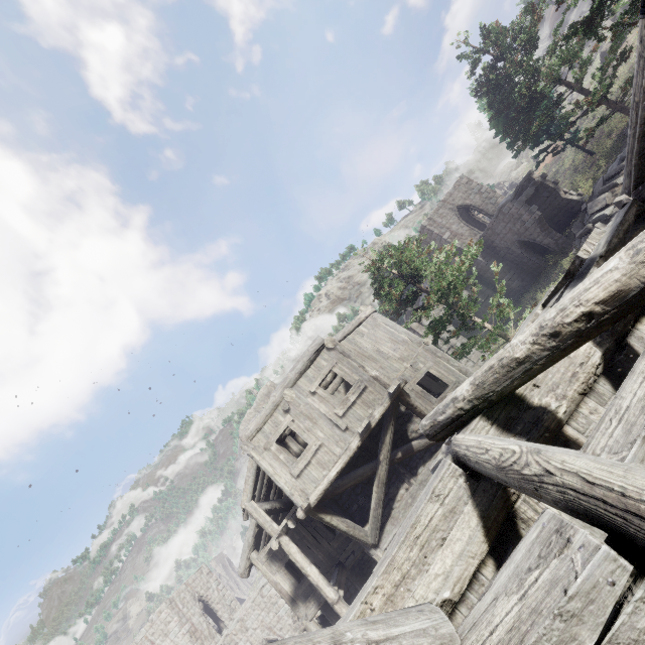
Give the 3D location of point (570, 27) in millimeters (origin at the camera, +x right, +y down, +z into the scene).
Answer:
(8287, -9833, 10758)

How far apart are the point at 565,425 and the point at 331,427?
23.8 feet

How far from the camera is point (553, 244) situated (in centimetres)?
2122

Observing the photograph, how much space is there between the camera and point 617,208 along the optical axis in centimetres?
1570

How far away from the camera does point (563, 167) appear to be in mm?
32750

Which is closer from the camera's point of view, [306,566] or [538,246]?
[306,566]

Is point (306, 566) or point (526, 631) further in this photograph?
point (306, 566)

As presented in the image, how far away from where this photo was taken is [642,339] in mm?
4320

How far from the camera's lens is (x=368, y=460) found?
39.4 ft

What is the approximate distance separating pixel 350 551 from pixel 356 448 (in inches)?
263

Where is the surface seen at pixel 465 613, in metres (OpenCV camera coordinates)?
(1.63, 3.32, 3.69)

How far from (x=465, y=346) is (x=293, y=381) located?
8411mm

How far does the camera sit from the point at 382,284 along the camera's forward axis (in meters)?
16.5

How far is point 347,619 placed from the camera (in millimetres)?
3805

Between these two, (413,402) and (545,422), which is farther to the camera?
(413,402)

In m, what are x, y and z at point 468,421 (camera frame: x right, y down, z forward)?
(2.02, 1.38, 4.47)

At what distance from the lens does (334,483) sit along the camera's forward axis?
34.5 ft

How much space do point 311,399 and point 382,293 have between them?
7258mm

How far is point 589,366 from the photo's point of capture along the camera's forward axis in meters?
4.15

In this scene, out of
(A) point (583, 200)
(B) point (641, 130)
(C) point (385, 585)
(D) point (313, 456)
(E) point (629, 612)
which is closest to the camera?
(E) point (629, 612)

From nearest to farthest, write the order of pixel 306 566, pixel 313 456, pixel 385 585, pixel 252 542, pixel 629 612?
pixel 629 612 < pixel 385 585 < pixel 313 456 < pixel 306 566 < pixel 252 542

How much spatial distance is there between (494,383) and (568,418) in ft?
4.06

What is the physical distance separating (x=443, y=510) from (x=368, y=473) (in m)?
7.35
